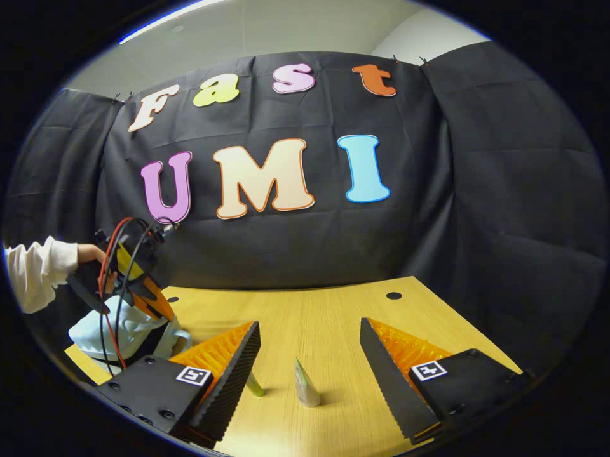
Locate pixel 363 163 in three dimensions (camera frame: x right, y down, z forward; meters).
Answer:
(0.232, -0.299, 0.758)

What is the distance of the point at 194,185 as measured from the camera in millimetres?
763

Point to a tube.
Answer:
[305, 384]

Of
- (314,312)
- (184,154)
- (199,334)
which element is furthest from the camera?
(184,154)

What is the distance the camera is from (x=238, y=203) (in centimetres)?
77.3

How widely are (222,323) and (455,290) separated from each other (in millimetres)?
991

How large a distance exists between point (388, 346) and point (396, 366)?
0.026m

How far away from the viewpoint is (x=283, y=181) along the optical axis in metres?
0.770

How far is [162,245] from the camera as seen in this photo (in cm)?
78.9

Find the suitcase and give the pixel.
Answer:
(93, 332)

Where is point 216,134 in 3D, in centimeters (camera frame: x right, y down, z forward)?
(-39.3, -47.8, 75.2)

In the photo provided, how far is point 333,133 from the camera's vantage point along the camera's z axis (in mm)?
762

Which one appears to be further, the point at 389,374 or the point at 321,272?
the point at 321,272

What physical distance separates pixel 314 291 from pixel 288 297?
0.353ft

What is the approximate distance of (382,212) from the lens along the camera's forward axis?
2.520 feet

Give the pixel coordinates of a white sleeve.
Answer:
[37,275]

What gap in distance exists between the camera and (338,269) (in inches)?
31.50

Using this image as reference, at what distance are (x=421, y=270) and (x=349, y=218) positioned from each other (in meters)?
0.440

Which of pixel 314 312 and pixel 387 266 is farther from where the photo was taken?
pixel 387 266

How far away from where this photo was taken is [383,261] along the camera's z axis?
79.4 centimetres
